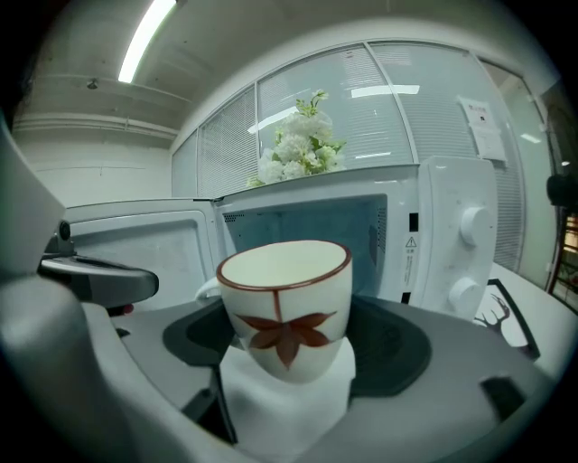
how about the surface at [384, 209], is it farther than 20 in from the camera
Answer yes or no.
No.
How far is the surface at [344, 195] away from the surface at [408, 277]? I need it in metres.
About 0.134 m.
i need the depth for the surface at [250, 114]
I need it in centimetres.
About 104.0 cm.
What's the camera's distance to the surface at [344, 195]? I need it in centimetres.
About 16.1 cm.
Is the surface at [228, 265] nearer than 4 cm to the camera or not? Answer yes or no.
No.
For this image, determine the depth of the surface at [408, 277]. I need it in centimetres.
About 13.5 cm.
